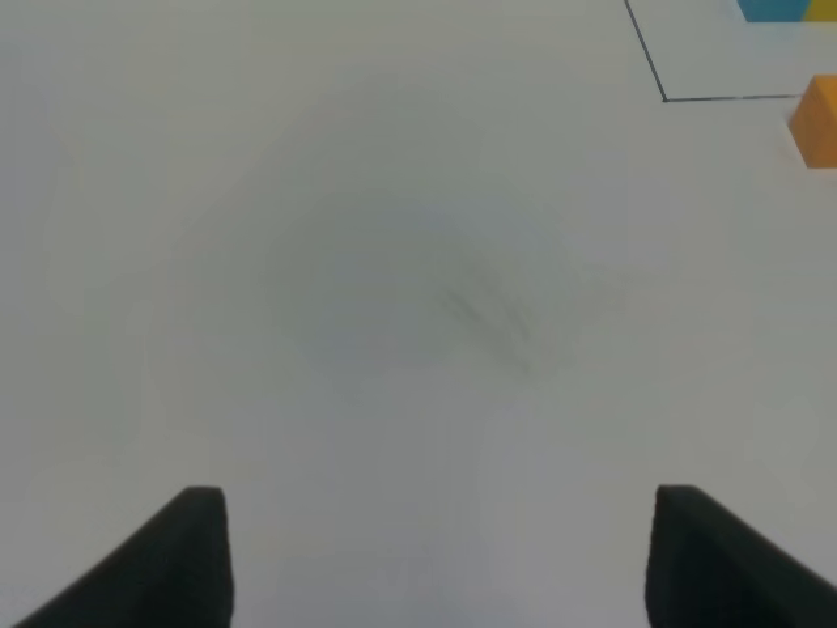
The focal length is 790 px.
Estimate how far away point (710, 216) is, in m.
0.468
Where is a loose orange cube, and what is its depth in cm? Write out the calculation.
Position in the image: (816, 121)
Edge pixels: (812, 79), (812, 168)
Apparent span = 168 − 79 = 89 px
Actual span ≈ 5.4 cm
Depth = focal length × actual span / apparent span = 790 × 5.4 / 89 = 47.9 cm
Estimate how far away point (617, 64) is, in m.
0.547
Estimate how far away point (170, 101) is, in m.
0.518
